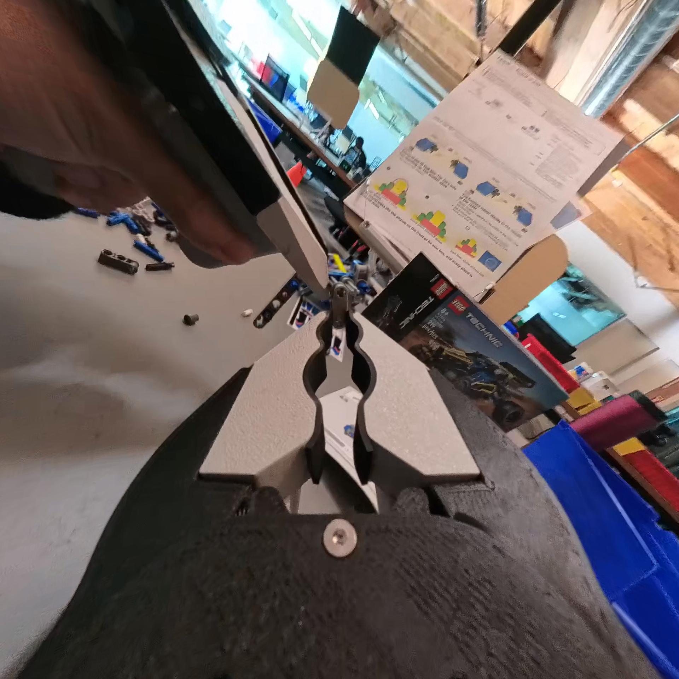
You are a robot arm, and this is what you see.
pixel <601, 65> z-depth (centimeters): 271
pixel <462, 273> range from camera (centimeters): 47
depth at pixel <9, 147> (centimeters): 11
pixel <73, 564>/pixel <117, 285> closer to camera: pixel <73, 564>
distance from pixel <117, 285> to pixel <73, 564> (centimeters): 17
